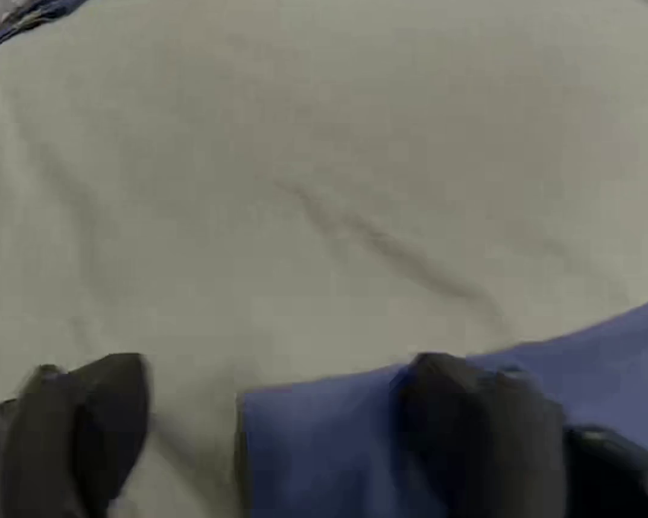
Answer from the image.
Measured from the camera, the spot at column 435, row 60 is 226 mm away.
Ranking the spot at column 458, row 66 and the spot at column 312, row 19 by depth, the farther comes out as the spot at column 312, row 19.
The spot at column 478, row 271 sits 141 mm from the camera.
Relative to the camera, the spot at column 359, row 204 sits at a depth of 160 mm.
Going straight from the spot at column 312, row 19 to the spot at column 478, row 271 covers 281 mm.
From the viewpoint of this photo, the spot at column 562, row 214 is 152 mm away.
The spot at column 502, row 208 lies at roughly 156 mm from the camera.
